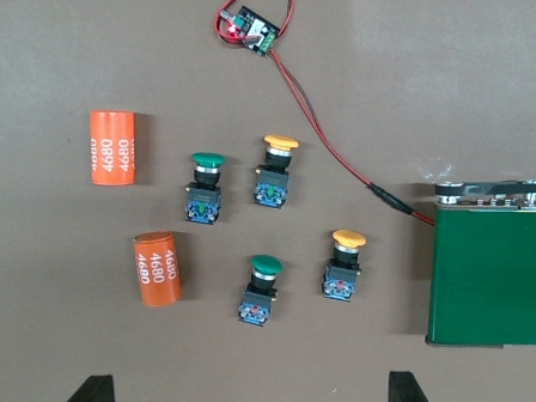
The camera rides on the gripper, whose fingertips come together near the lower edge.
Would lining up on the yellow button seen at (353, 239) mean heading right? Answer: Yes
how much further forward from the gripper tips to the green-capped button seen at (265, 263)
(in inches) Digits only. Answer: 14.7
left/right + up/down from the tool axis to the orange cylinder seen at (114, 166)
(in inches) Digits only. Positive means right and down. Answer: -6.9, -3.1
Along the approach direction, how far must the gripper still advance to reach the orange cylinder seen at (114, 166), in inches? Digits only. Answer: 13.7
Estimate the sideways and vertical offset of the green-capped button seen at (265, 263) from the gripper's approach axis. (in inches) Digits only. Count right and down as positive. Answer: -0.5, 1.4
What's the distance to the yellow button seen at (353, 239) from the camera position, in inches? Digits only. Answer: 20.7
